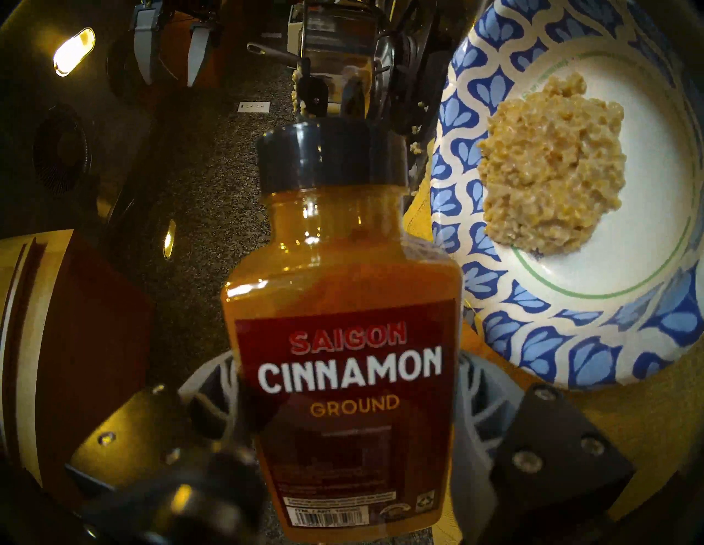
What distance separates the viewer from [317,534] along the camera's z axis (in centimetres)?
8.7

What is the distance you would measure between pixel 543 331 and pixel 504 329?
0.020 meters

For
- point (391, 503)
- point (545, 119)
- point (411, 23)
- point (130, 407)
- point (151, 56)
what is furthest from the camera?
point (411, 23)

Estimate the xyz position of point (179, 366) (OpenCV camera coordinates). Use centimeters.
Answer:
(-34.0, 18.4, 48.9)

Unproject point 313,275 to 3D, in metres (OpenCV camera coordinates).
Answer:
(-0.010, 0.001, 0.074)

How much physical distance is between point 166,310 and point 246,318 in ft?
1.942

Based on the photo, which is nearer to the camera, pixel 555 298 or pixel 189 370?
pixel 555 298

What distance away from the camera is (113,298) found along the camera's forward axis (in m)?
0.389

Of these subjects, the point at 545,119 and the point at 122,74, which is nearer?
the point at 545,119

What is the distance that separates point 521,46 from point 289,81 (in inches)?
46.90

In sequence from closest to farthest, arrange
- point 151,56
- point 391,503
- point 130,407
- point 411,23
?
point 130,407, point 391,503, point 151,56, point 411,23

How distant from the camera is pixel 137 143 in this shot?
683mm

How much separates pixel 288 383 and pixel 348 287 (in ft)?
0.114

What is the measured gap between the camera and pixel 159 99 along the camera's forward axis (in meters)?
0.776

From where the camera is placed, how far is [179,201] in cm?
66.6

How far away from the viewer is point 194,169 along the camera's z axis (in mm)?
726

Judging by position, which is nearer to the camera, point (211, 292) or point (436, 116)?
point (436, 116)

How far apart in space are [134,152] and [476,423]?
0.989 m

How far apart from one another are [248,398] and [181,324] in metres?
0.555

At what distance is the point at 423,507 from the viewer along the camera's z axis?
0.090 m

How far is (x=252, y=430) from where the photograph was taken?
0.082m

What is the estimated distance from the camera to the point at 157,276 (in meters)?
0.565

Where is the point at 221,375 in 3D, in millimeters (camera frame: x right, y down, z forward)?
(-44, 34, 86)
